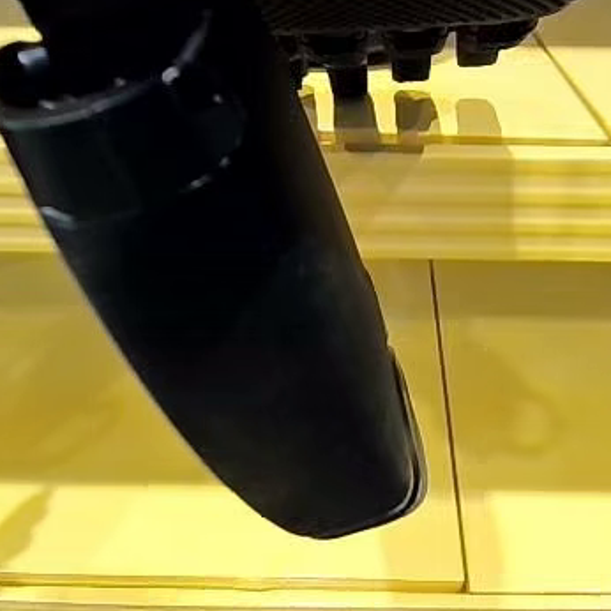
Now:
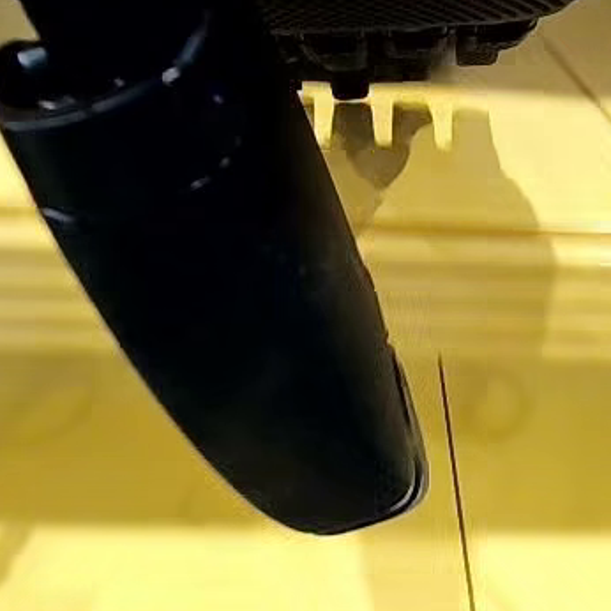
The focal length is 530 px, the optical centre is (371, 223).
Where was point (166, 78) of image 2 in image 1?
on the gripper
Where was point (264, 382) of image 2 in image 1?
on the gripper
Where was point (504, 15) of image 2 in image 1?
on the gripper
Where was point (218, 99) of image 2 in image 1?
on the gripper
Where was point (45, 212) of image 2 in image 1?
on the gripper
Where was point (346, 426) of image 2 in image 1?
on the gripper
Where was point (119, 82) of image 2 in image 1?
on the gripper
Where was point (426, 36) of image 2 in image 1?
on the gripper
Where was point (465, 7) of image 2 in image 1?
on the gripper
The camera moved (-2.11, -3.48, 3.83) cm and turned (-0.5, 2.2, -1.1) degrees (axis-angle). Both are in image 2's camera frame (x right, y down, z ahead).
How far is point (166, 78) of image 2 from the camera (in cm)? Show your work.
Match in image 1: it moves with the camera, so can't triangulate
Depth ≈ 5.2 cm
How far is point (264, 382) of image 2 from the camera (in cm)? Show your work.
Match in image 1: it moves with the camera, so can't triangulate
Depth ≈ 7.0 cm
